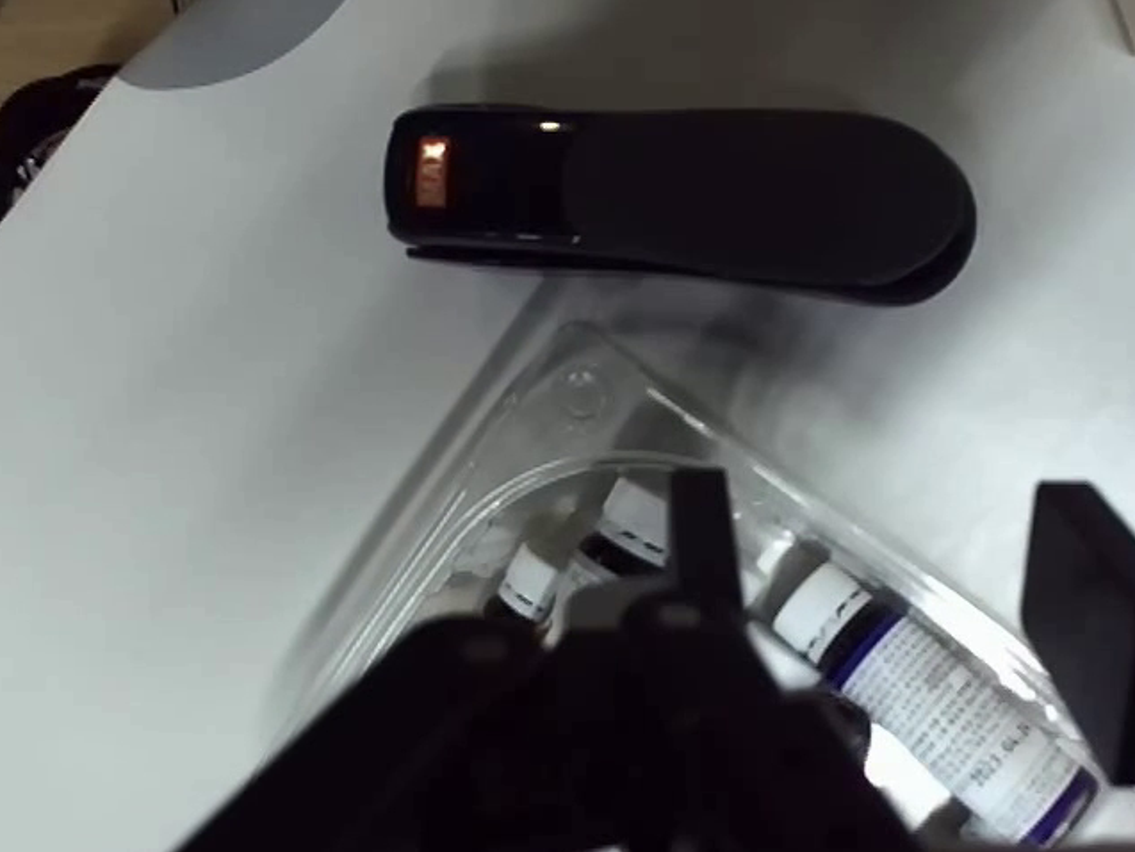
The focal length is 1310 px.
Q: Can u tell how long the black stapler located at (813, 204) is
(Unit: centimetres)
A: 12.8 centimetres
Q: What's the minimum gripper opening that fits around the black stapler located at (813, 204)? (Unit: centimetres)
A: 3.5 centimetres
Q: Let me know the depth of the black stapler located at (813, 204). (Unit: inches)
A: 10.6 inches
